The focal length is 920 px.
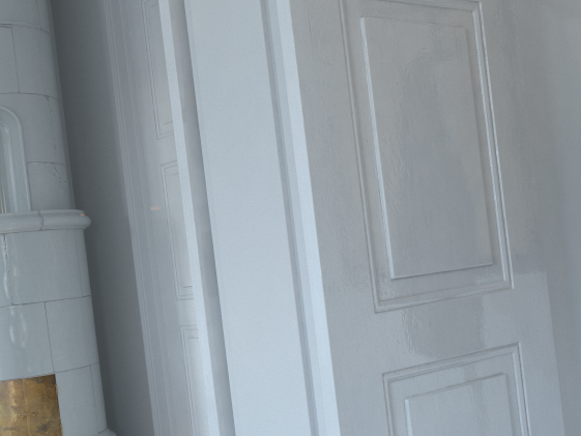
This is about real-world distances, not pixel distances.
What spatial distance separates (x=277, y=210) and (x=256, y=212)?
0.06 m

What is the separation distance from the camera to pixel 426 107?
6.06 feet

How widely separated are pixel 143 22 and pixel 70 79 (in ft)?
2.64

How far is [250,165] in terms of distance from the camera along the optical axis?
5.77 feet

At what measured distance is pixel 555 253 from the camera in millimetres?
2233

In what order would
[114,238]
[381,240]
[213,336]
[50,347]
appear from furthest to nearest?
[114,238]
[50,347]
[213,336]
[381,240]

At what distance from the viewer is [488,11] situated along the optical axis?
2.01 m

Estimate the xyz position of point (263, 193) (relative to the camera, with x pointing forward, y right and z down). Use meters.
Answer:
(1.73, -0.05, -0.05)

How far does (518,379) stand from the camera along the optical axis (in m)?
1.95

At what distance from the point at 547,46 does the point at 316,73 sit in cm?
87

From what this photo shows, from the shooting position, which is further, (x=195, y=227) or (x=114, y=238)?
(x=114, y=238)

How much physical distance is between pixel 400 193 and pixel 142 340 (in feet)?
9.28

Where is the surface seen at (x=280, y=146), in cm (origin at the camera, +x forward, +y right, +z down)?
(170, -2, -13)

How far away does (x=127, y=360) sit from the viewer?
4.48 meters

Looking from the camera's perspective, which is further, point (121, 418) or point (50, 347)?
point (121, 418)

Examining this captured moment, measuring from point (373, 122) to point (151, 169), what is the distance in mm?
2494

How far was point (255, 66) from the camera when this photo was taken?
173cm

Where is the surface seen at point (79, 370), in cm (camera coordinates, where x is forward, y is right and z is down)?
(400, -94, 68)

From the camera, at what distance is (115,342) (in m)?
4.56

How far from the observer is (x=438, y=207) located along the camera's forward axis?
1837 mm

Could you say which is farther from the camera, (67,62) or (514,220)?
(67,62)

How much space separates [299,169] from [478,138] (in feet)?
1.64

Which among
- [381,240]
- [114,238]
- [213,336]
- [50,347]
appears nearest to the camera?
[381,240]
